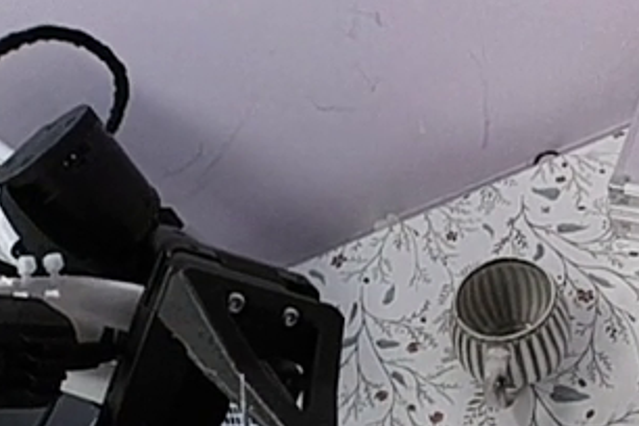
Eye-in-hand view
> Is the striped mug too wide for fingers limited to a 0.05 m opening? Write 1 for yes and 0 for no.
1
> Would moving the striped mug left or right bring it to the horizontal centre of the image?
Left.
